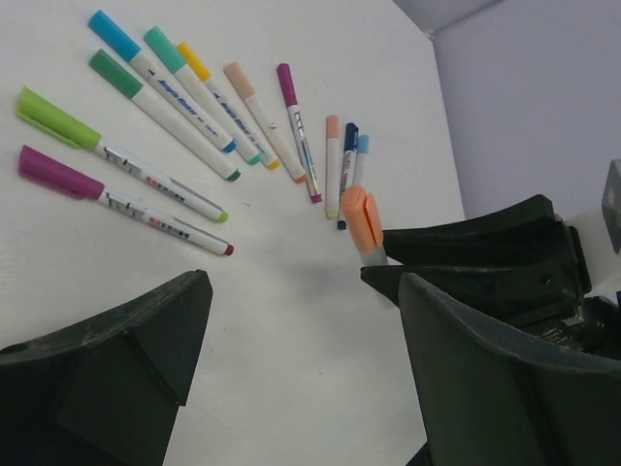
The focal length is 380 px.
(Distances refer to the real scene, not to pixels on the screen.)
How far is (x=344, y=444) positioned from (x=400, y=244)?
0.216 meters

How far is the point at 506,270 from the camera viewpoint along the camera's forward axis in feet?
0.753

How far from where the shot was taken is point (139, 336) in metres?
0.091

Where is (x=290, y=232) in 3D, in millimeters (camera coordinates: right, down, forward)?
(-22, -4, 352)

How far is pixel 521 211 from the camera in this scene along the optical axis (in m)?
0.248

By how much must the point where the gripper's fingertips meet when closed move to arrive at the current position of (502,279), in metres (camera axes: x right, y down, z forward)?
(0.118, 0.009, 0.078)

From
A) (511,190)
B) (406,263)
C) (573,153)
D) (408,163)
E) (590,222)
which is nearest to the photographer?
(590,222)

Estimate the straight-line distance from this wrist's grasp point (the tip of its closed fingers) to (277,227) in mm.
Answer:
193

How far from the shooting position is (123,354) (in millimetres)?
85

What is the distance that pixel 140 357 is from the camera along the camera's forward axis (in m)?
0.092

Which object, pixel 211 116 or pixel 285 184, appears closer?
pixel 211 116

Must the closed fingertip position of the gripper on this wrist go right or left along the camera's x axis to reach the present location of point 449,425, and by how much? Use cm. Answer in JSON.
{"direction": "right", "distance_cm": 3.7}

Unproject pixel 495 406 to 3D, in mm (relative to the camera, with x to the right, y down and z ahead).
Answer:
(33, 31, 68)

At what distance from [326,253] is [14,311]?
262 millimetres

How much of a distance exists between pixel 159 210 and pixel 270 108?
161 millimetres

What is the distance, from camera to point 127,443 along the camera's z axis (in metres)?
0.087

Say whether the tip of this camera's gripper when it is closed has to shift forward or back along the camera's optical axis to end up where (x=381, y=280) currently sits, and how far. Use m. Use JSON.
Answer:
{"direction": "forward", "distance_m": 0.106}

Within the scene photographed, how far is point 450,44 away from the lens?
2.801 feet

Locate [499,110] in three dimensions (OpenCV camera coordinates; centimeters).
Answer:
(38.4, -26.3, 78.5)

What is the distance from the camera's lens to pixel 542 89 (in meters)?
0.731

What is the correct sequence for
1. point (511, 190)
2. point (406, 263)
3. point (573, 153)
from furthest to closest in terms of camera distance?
point (511, 190) > point (573, 153) > point (406, 263)

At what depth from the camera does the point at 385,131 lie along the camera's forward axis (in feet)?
1.806

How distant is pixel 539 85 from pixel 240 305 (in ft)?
2.466

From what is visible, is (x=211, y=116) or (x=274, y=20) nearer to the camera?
(x=211, y=116)

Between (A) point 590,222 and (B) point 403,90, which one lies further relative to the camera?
(B) point 403,90

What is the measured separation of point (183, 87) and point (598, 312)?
334mm

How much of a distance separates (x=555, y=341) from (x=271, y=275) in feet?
0.689
